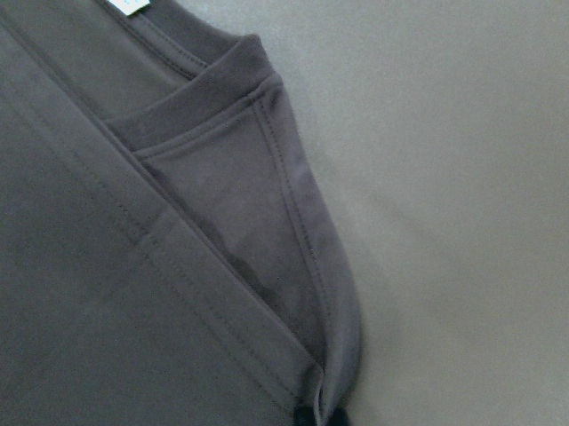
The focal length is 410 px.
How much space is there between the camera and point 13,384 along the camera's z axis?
16.6 cm

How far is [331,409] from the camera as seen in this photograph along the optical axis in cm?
15.2

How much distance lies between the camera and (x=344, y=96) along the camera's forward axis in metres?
0.169

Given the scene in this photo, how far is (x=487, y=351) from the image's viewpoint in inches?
6.10

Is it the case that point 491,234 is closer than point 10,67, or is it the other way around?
point 491,234

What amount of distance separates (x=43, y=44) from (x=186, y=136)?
8.1 centimetres

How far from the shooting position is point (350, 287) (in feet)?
0.522

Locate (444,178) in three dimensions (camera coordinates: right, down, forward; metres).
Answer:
(0.063, -0.013, 0.163)

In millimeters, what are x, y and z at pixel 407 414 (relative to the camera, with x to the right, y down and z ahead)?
(46, 76, 154)

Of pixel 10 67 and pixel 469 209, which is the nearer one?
pixel 469 209

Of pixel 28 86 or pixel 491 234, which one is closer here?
pixel 491 234

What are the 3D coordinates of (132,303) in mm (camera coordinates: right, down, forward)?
(-63, 38, 169)

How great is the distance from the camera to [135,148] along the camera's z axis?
0.175 metres

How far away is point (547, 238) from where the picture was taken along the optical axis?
159mm

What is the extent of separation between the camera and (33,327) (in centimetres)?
17.1

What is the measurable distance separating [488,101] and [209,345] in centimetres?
14.9

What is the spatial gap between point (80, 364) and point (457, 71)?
0.195m

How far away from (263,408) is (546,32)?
0.620 ft

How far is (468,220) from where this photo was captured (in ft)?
0.529

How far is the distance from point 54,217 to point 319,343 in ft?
0.408

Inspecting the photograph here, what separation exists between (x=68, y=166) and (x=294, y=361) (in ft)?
0.413
